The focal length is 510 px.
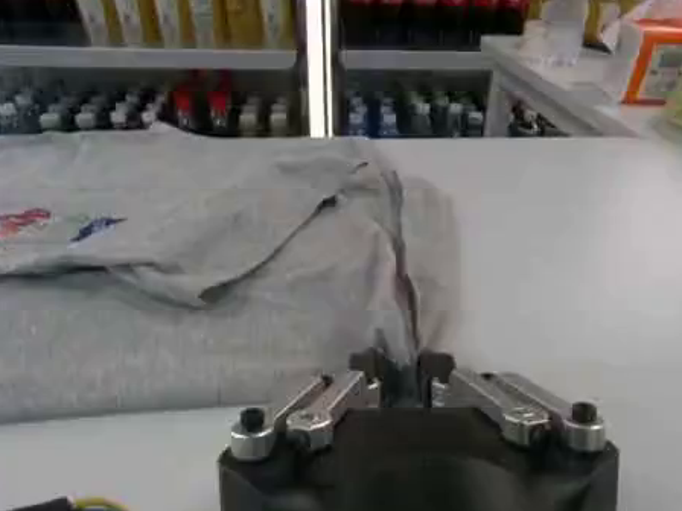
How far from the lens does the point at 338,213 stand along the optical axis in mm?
324

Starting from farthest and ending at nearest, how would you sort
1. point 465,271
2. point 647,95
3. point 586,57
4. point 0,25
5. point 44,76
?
1. point 44,76
2. point 0,25
3. point 586,57
4. point 647,95
5. point 465,271

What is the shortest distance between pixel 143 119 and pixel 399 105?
1.944 ft

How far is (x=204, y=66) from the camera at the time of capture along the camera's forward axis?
1.111m

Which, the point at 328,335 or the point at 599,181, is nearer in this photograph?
the point at 328,335

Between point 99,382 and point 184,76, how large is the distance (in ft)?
3.801

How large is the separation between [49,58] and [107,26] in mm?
139

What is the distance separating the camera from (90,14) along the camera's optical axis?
1066mm

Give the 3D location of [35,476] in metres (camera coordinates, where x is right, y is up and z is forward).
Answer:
(-0.104, -0.076, 0.181)

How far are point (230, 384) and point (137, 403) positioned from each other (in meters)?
0.036

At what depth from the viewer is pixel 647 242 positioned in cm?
31.8

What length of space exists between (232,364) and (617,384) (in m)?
0.172

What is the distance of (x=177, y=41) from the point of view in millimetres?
1091

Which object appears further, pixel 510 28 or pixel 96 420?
pixel 510 28

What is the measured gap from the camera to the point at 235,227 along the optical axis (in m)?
0.306

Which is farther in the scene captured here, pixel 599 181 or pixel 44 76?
pixel 44 76

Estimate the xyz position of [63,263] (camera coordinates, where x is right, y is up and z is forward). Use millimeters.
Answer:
(-143, -4, 274)

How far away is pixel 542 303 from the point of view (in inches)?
10.35

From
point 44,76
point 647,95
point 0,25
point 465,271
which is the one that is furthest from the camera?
point 44,76

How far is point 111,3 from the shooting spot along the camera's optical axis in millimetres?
1065

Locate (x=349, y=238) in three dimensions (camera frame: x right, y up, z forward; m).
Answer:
(0.006, 0.010, 0.301)

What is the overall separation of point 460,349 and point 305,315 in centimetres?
7.6

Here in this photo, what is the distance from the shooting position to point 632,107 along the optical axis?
22.65 inches
